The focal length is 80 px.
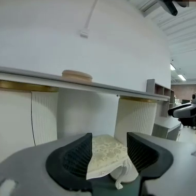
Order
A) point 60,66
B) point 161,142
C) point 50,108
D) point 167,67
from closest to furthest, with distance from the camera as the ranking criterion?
point 161,142, point 50,108, point 60,66, point 167,67

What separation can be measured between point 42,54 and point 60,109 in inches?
21.52

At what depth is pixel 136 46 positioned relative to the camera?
3.119ft

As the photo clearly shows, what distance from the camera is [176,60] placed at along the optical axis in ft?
7.26

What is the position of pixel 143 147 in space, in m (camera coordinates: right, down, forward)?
(0.043, 0.048, 0.061)

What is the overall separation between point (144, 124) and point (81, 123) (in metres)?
0.58

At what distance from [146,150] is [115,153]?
408mm

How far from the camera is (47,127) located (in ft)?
0.94

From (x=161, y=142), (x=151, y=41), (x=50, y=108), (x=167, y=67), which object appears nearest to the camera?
(x=161, y=142)

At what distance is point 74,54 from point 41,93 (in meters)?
0.62

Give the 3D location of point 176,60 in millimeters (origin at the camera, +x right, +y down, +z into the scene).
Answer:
(3301, -1637, 2196)

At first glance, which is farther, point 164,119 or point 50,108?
point 164,119

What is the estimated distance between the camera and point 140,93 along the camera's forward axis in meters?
0.31

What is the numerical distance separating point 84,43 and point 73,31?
182mm

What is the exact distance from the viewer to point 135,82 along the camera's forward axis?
0.98 meters

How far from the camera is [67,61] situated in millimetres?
691

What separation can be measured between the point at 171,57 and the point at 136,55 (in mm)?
2938

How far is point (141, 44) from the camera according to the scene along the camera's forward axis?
991 millimetres

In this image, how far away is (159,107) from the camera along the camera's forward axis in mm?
1255

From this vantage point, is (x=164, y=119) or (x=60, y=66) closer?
(x=60, y=66)

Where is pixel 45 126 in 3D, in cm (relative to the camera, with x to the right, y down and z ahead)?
(-20.7, 11.1, 27.2)

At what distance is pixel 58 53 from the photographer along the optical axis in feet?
2.15

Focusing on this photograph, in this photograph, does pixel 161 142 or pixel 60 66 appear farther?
pixel 60 66
